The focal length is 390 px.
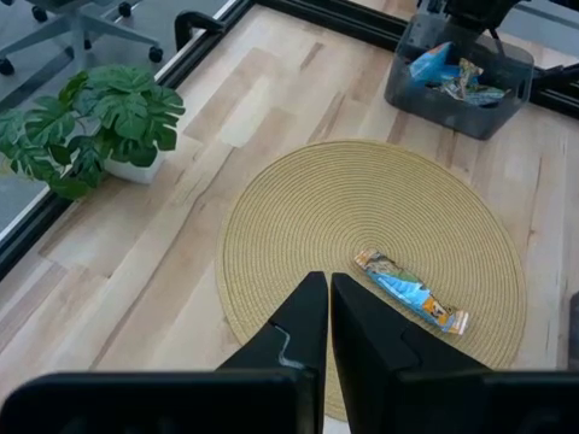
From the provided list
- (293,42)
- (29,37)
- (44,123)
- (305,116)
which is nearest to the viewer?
(44,123)

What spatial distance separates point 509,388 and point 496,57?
2.312 ft

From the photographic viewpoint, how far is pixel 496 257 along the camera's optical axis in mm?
483

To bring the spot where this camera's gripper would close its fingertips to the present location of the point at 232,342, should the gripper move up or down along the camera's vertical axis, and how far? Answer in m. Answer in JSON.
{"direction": "down", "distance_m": 0.109}

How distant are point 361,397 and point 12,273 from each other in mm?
458

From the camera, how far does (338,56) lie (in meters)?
0.66

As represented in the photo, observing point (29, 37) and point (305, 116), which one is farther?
point (29, 37)

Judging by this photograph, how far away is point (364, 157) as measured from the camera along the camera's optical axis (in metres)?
0.55

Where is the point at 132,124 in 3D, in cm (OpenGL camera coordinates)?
(-15.1, 8.8, -37.6)

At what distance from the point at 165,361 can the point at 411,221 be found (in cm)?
33.1

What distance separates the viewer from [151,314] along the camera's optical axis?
406 millimetres

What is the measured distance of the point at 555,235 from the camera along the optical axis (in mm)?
512

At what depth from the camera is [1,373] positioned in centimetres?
36.2

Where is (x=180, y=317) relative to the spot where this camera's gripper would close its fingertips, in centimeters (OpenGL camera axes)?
(-12.5, -8.5, -29.7)

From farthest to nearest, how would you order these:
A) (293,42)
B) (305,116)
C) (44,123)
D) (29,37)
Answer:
(29,37) > (293,42) > (305,116) > (44,123)

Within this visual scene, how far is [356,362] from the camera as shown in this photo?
77mm

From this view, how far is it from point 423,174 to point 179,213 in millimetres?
332

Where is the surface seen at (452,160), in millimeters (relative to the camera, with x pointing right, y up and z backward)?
(236, 81, -562)

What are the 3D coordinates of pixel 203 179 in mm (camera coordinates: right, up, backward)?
(-110, 48, -500)

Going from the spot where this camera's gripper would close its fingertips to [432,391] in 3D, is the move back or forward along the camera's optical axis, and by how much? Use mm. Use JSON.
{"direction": "back", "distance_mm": 63}

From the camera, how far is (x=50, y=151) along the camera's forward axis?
16.12 inches

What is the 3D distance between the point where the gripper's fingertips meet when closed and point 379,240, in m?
0.38

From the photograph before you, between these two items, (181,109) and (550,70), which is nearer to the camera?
(181,109)

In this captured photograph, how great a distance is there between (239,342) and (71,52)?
191.3 cm

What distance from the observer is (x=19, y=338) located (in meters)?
0.38

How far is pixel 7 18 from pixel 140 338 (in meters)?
2.18

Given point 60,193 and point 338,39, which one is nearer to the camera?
point 60,193
